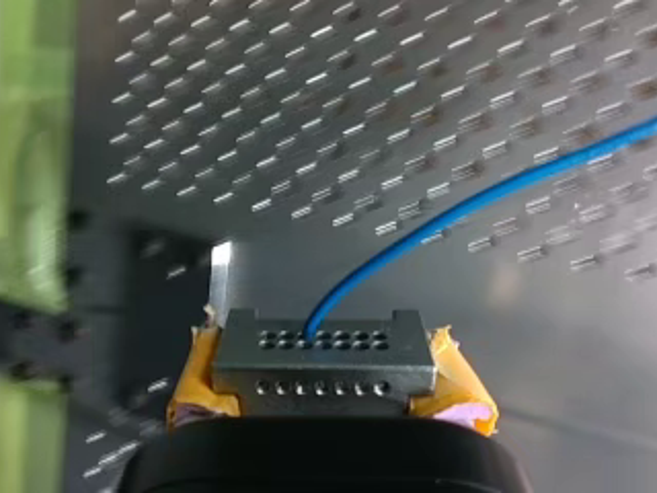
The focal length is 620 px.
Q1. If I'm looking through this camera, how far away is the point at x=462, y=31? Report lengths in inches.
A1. Approx. 10.1 in.

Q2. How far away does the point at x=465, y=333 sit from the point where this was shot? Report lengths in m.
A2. Approx. 0.265 m.

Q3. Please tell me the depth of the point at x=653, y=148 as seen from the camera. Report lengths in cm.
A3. Approx. 24.0 cm.

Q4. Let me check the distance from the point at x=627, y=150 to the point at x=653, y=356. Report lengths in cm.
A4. Approx. 8.1 cm.

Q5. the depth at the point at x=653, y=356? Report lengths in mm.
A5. Approx. 244 mm.

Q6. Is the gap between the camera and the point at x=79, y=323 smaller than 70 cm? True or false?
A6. True.

